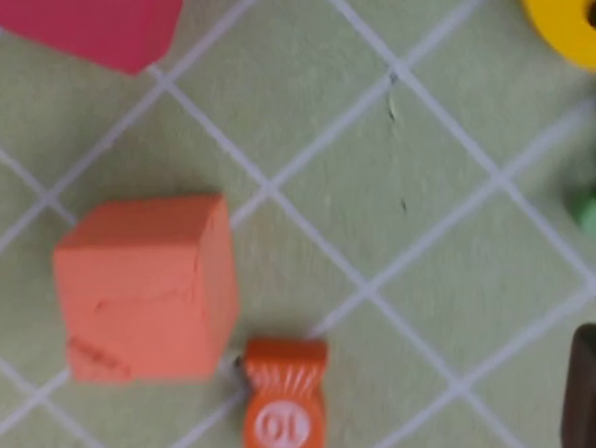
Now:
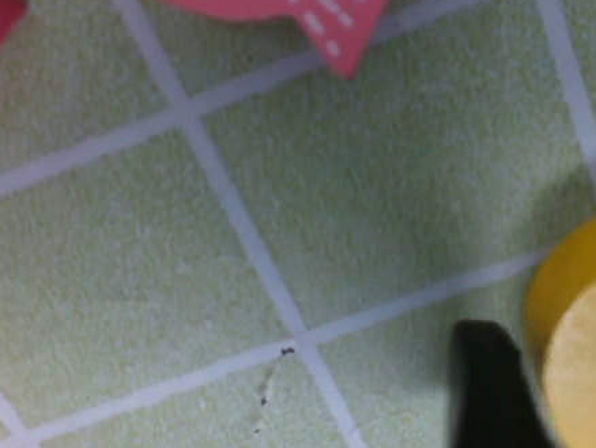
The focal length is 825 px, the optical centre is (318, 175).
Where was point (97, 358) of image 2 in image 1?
[293, 119]
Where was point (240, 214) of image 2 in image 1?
[340, 1]
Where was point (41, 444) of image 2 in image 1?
[278, 188]
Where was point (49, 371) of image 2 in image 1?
[270, 136]
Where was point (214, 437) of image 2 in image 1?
[372, 150]
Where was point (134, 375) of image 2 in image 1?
[315, 123]
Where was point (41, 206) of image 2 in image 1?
[239, 34]
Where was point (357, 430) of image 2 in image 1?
[452, 117]
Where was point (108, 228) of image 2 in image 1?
[275, 35]
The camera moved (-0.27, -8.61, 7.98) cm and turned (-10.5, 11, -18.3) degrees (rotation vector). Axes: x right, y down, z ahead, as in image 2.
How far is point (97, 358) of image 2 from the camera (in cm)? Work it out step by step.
In image 1: (293, 119)
Lens distortion: small
Corrected for the turn = (293, 119) rotated by (10.5, -11, 18.3) degrees = (176, -69)
Shift in y = -69 - 358 = -427 px
Pixels from centre = -69 - 175 = -244 px
Depth = (focal length * move down - pixels from centre * move ahead) / shift = (825 * (-8.61) - (-244) * 7.98) / (-427) = (-7103.25 - (-1947.12)) / (-427) = -5156.13 / (-427) = 12.1 cm
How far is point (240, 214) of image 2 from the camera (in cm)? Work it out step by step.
In image 1: (340, 1)
Lens distortion: small
Corrected for the turn = (340, 1) rotated by (10.5, -11, 18.3) degrees = (262, -174)
Shift in y = -174 - 214 = -388 px
Pixels from centre = -174 - 175 = -349 px
Depth = (focal length * move down - pixels from centre * move ahead) / shift = (825 * (-8.61) - (-349) * 7.98) / (-388) = (-7103.25 - (-2785.02)) / (-388) = -4318.23 / (-388) = 11.1 cm
